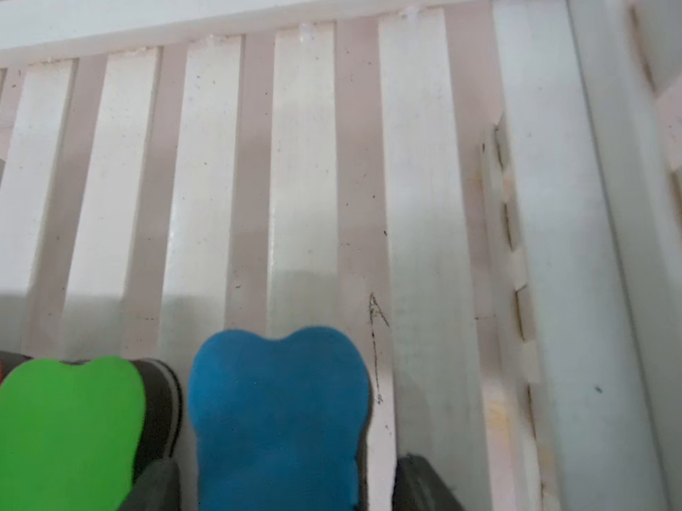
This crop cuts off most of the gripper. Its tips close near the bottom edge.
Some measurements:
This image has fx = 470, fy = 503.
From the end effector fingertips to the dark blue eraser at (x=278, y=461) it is 1.0 cm.
